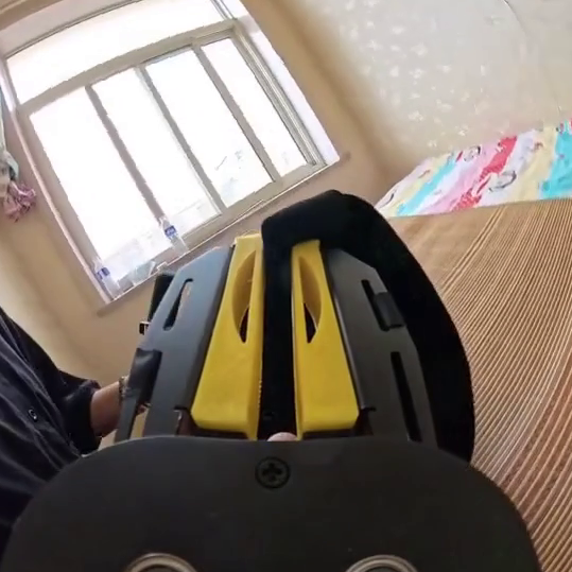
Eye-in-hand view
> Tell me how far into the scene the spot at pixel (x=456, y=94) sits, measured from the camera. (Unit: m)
1.33 meters
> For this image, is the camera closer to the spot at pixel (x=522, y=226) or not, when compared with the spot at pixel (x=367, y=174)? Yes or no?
yes
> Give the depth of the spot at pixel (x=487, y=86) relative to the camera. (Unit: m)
1.14 meters
